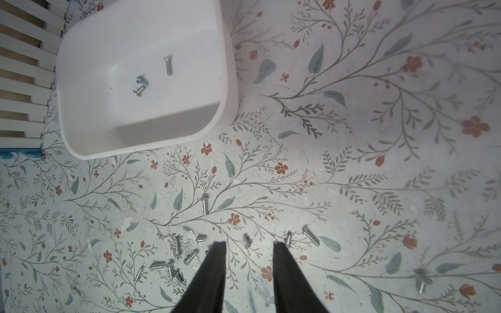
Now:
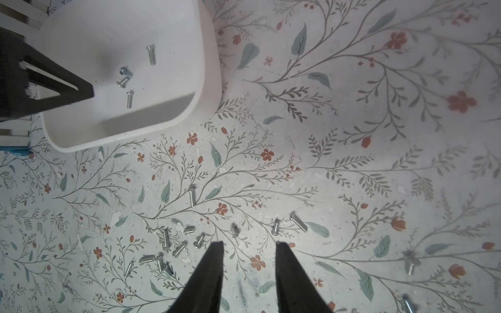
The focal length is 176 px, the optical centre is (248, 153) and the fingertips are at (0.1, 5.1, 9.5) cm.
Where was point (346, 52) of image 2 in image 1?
[363, 73]
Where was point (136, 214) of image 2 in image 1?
[147, 220]
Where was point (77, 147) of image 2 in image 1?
[96, 155]
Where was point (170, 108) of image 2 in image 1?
[186, 119]
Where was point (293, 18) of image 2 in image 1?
[311, 37]
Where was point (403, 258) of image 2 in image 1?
[414, 275]
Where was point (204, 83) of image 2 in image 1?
[226, 101]
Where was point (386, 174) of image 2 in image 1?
[399, 193]
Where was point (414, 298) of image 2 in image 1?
out of view
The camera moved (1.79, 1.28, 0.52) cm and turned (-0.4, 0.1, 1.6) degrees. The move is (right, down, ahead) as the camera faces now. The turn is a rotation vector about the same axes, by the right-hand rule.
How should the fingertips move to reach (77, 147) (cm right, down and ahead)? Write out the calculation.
Same point in image 1: (96, 155)
Lens distortion: small
Corrected for the turn = (96, 155) rotated by (0.4, -0.1, -1.6) degrees = (96, 158)
Disparity in x = 96 − 77 = 19 px
Pixels from centre = 96 − 248 = -152 px
Depth = (focal length × move right − pixels from centre × move ahead) ÷ disparity = (176 × 1.79 − (-152) × 0.52) ÷ 19 = (315.04 − (-79.04)) ÷ 19 = 394.08 ÷ 19 = 20.7 cm
Right of the camera = (x − centre x) × depth ÷ focal length = (77 − 248) × 20.7 ÷ 176 = -20.1 cm
Down from the camera = (y − centre y) × depth ÷ focal length = (147 − 153) × 20.7 ÷ 176 = -0.7 cm
Offset = (right, down, depth) − fingertips = (-20.1, -0.7, 20.7) − (0.1, 5.1, 9.5) = (-20.2, -5.8, 11.2) cm
Between the fingers? no
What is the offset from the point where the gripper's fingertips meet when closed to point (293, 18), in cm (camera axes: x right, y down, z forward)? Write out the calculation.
Same point in image 1: (311, 37)
Lens distortion: small, but non-square pixels can throw off triangulation
Depth ≈ 19.6 cm
Right of the camera ≈ 5.1 cm
Down from the camera ≈ -14.1 cm
Offset = (right, down, depth) − fingertips = (5.1, -14.1, 19.6) − (0.1, 5.1, 9.5) = (5.0, -19.2, 10.1) cm
Between the fingers? no
